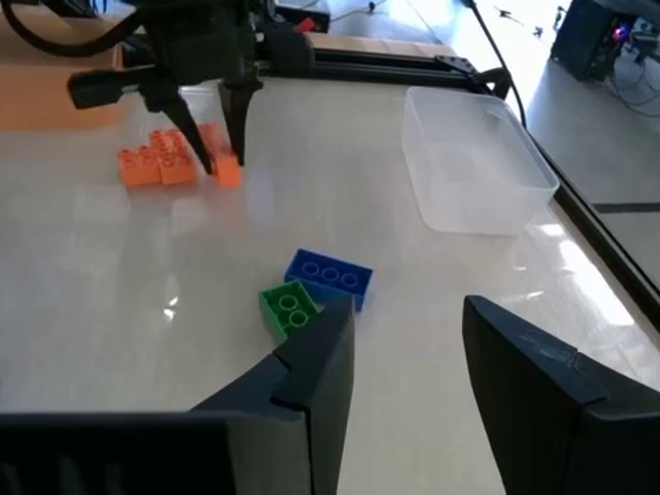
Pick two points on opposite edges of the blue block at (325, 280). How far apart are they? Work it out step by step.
Physical size ≈ 6.5 cm
Edges: (288, 269), (365, 292)
Size in pixels = √((365 − 288)² + (292 − 269)²) = 80 px
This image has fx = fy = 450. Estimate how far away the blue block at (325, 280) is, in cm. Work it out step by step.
Distance = focal length × physical size ÷ size in pixels = 450 × 6.5 ÷ 80 = 36.6 cm
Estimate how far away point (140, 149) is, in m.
0.419
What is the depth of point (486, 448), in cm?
29.1
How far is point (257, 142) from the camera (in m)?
0.502
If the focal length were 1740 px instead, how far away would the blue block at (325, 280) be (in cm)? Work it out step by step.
Distance = focal length × physical size ÷ size in pixels = 1740 × 6.5 ÷ 80 = 141.4 cm
